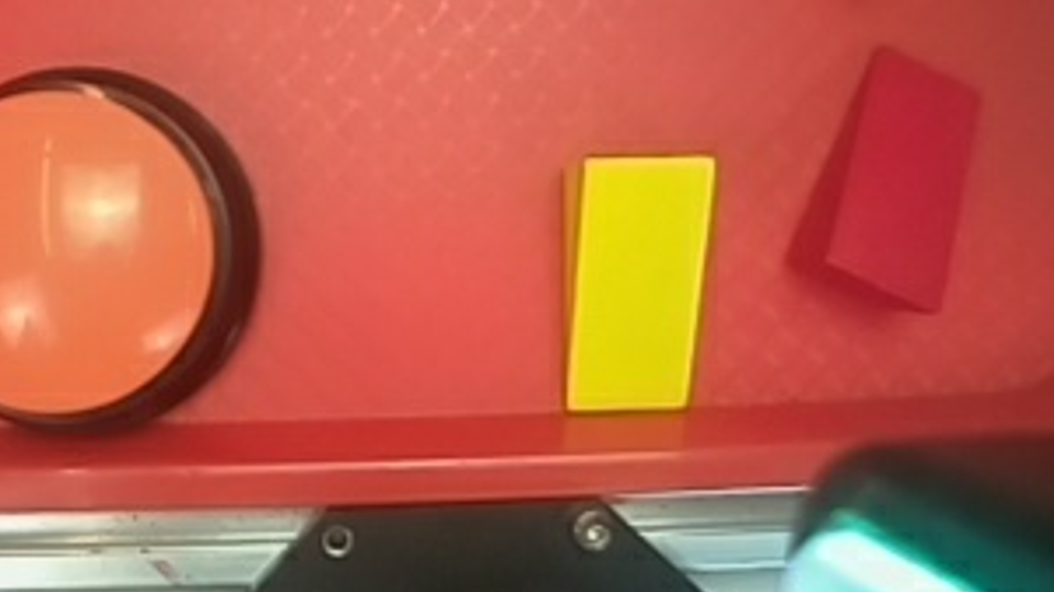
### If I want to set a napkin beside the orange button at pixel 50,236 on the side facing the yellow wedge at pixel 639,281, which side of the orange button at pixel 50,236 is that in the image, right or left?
Right.

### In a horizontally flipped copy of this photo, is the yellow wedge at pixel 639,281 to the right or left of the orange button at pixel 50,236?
Left.

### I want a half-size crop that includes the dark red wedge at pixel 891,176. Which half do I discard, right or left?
Left.

